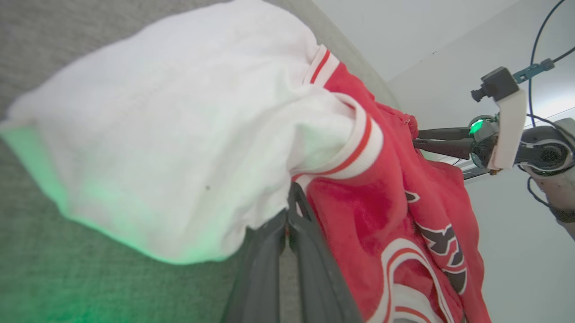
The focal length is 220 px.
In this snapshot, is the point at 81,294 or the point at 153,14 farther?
the point at 153,14

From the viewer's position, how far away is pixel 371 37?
0.589m

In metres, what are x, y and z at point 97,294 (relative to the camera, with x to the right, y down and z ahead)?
(-0.055, 0.041, 0.061)

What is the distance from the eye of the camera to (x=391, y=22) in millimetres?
553

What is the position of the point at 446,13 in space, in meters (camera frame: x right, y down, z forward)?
(0.400, -0.356, 0.536)

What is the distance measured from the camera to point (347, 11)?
521 millimetres

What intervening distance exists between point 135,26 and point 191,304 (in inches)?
4.51

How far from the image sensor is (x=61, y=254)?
0.195 ft

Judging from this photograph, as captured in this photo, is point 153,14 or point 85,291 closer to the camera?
point 85,291

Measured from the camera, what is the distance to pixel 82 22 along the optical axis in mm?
79

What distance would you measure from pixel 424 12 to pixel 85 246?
726 mm

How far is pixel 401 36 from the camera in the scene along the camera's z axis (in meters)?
0.593

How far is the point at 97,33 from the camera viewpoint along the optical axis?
81 millimetres

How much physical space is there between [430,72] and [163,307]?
0.891m

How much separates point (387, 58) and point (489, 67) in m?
0.437

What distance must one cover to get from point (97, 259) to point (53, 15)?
8.5 centimetres

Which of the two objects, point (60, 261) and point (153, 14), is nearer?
point (60, 261)

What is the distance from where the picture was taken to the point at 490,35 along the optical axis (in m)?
0.658

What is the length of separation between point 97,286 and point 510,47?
109.1 cm

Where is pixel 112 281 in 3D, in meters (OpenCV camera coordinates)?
(-0.052, 0.038, 0.064)

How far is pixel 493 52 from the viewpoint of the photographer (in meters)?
0.714
